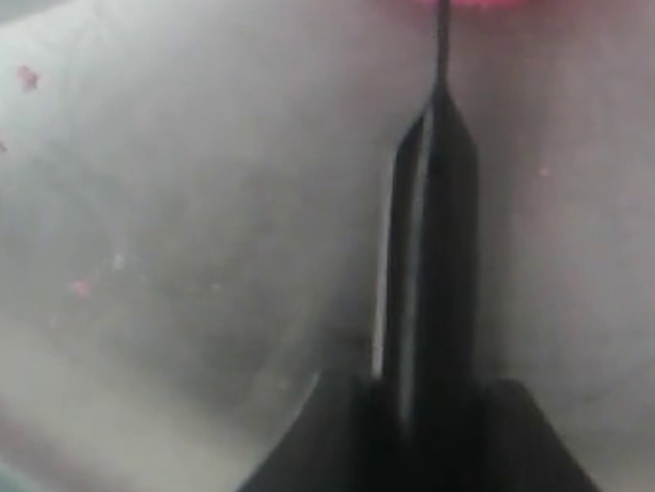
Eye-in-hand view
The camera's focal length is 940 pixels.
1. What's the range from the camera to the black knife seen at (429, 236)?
Roughly 11.8 cm from the viewpoint.
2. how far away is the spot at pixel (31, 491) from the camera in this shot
The camera is 13.7 cm from the spot at pixel (31, 491).
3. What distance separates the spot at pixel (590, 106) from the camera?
Depth: 12.9 cm.
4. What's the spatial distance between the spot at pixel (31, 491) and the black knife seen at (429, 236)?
That's roughly 6.7 cm.
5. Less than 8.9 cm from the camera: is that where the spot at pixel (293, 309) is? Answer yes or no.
No
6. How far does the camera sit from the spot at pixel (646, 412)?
Close to 13.0 cm.
